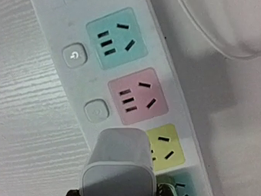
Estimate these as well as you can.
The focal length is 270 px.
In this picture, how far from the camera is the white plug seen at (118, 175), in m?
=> Around 0.091m.
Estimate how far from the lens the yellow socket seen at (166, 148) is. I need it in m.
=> Somewhere near 0.189m.
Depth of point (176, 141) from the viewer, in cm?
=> The camera is 18.7cm from point (176, 141).
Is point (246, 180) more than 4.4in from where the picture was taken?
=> Yep
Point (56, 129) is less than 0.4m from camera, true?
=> Yep
